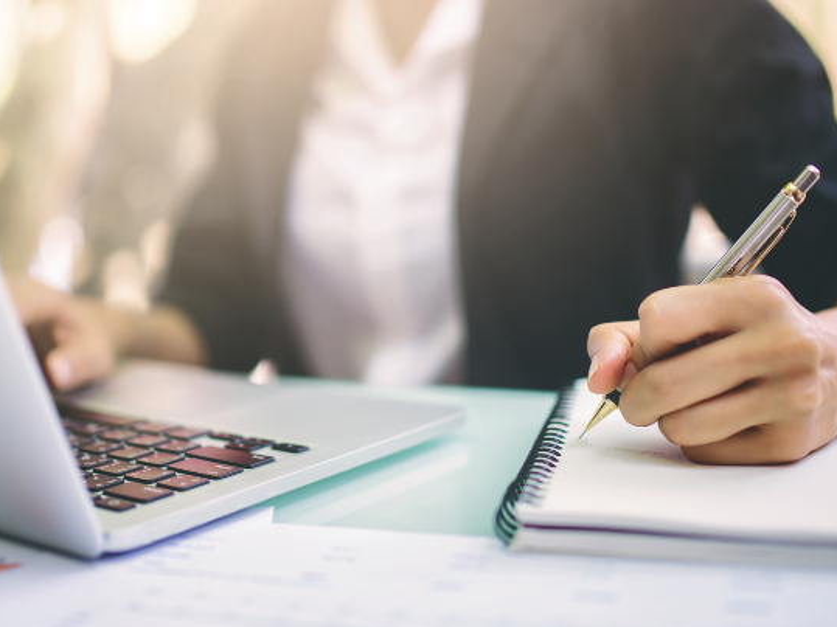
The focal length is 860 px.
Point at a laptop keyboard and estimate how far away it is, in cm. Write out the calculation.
Position in the image: (157, 458)
Edges: (76, 455), (306, 449)
Size in pixels = sqrt((306 - 76)^2 + (455 - 449)^2) = 230 px
True size ≈ 9.3 cm
Distance = focal length * true size / size in pixels = 860 * 9.3 / 230 = 34.8 cm
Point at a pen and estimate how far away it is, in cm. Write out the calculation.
Position in the image: (743, 255)
Edges: (581, 435), (817, 171)
Size in pixels = sqrt((817 - 581)^2 + (435 - 171)^2) = 354 px
True size ≈ 12.8 cm
Distance = focal length * true size / size in pixels = 860 * 12.8 / 354 = 31.1 cm
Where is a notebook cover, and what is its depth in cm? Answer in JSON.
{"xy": [713, 495], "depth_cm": 27.8}
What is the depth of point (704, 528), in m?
0.253
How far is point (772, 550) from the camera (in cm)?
25.1
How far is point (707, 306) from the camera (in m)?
0.292
